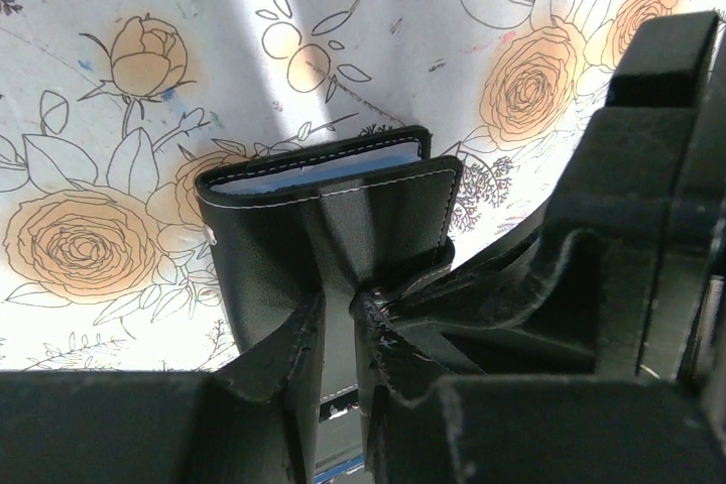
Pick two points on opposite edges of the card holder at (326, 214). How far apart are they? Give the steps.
Actual size ≈ 7.5 cm
Edges: (222, 295), (446, 243)
Size in pixels = √((446 - 222)² + (295 - 243)²) = 230 px
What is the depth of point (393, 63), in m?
0.12
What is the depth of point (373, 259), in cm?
14.0
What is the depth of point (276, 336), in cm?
10.1
